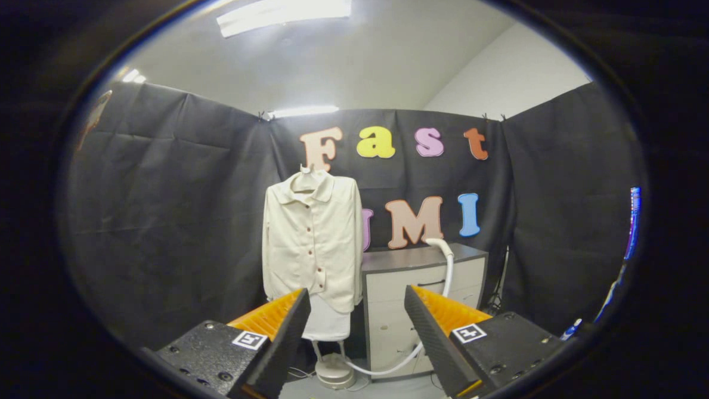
- Quick one: the cream button-up shirt nearer the lens than the spot at (351, 101)?
= yes
- depth of the white steamer hose
In m, please. Leave out the unit.
= 0.599
- Next, the distance between the spot at (474, 130) and the spot at (497, 210). In m, please. Leave out the unit.
= 0.692
- Give the pixel coordinates of the grey cabinet.
= (389, 308)
- Is it the spot at (409, 110) or the spot at (206, 272) that's farther from the camera?
= spot at (409, 110)
